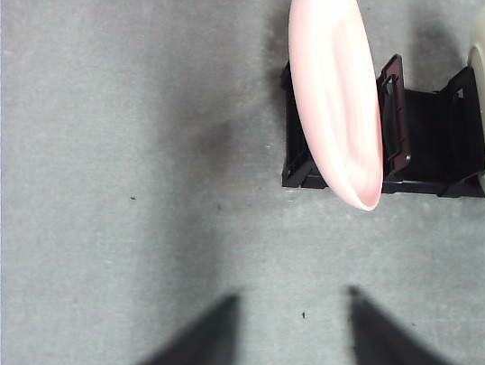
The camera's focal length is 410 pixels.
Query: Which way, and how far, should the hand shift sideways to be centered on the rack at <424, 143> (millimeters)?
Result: Right by 138 mm
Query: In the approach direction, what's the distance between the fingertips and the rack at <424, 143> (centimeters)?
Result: Around 33.3 cm
